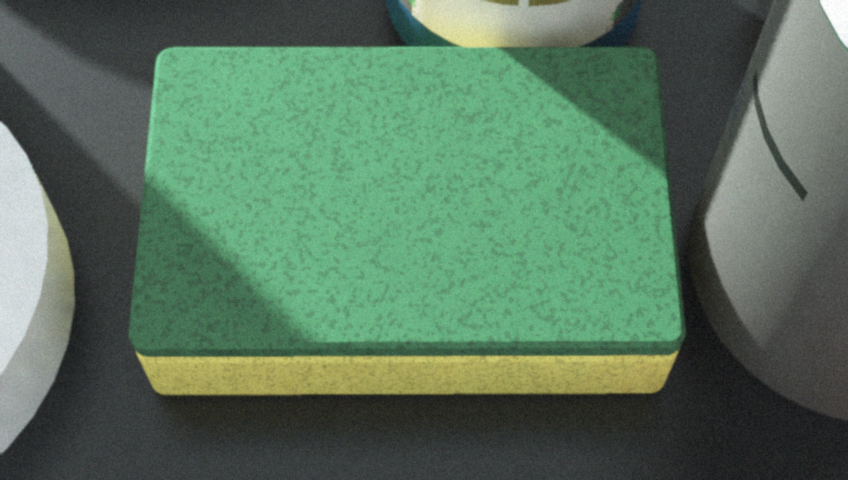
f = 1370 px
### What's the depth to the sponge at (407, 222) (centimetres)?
~27.2 cm.

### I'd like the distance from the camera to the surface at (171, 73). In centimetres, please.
~28.8 cm.

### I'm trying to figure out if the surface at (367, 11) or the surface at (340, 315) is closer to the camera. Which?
The surface at (340, 315).

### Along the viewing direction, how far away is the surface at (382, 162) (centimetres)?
~27.8 cm.

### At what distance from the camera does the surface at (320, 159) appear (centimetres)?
~27.9 cm.

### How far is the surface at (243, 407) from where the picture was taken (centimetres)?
~28.3 cm.

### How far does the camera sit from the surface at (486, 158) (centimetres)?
~27.9 cm.

